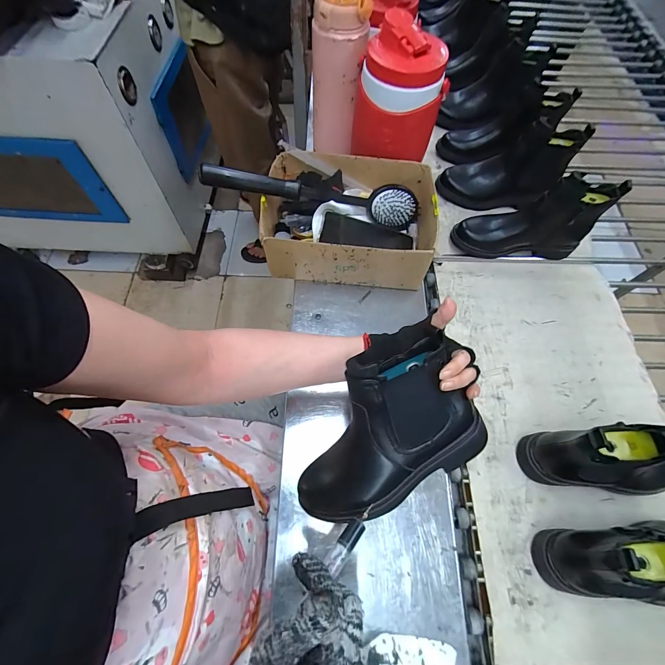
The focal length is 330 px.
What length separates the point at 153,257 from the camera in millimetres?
1342

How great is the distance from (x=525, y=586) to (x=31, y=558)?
0.525 meters

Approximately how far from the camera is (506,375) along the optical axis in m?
0.548

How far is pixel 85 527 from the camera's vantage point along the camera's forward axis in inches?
8.50

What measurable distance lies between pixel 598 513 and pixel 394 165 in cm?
61.1

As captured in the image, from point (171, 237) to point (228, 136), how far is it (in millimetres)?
493

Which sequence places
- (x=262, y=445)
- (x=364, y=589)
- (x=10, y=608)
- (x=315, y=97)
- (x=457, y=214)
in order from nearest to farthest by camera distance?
(x=10, y=608) < (x=364, y=589) < (x=262, y=445) < (x=315, y=97) < (x=457, y=214)

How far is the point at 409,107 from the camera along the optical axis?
51.4 centimetres

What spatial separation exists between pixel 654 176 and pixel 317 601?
1.122 metres

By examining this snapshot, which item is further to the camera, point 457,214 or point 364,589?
point 457,214

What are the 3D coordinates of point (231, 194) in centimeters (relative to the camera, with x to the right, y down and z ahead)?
(-48.4, -66.1, 157.3)

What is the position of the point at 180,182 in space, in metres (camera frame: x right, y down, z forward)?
(-0.561, -0.554, 1.213)

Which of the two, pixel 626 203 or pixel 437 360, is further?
pixel 626 203

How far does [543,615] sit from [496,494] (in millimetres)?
140

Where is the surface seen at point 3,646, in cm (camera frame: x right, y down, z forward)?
(-15.1, 14.5, 15.2)

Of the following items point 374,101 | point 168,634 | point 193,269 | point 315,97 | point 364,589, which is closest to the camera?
point 168,634

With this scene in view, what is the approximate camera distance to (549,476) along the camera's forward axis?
18.03 inches

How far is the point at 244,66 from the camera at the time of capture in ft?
2.613

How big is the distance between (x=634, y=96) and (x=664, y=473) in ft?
3.351

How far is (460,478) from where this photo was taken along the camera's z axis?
0.480 meters

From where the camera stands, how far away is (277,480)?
19.36 inches

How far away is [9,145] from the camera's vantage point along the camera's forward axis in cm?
92.2

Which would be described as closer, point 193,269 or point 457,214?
point 457,214
